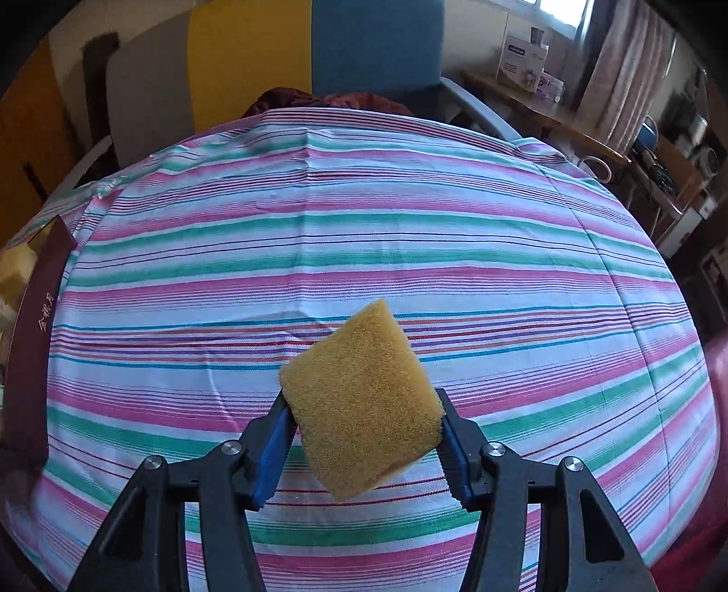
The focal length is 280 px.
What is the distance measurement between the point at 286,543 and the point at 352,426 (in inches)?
3.35

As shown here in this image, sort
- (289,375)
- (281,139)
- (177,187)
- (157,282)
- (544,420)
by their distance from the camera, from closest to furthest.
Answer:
1. (289,375)
2. (544,420)
3. (157,282)
4. (177,187)
5. (281,139)

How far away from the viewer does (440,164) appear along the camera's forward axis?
0.295 meters

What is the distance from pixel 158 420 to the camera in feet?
0.414

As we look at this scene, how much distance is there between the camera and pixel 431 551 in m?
0.097

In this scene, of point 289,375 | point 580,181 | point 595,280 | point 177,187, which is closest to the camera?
point 289,375

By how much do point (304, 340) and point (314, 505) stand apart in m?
0.096

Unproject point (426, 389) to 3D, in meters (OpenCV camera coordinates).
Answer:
(0.023, 0.034, 0.098)

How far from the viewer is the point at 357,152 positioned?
0.294m

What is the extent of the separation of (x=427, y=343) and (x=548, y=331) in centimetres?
10.2

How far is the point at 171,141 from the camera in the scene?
25.86 inches

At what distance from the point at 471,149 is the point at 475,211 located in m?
0.150

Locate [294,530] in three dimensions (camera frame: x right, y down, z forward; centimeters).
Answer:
(-3.6, 11.7, 10.2)

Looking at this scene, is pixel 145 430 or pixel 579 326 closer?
pixel 145 430

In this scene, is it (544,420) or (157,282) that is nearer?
(544,420)

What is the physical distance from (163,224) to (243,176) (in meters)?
0.098

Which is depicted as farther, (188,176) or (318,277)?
(188,176)

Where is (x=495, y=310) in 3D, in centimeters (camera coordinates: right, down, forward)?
(9.5, 0.9, 18.9)

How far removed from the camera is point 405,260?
0.208 m

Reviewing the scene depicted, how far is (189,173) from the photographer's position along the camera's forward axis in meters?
0.271

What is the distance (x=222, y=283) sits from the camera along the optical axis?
18.8cm

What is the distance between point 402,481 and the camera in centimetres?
12.1

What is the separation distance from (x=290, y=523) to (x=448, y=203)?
0.918 ft
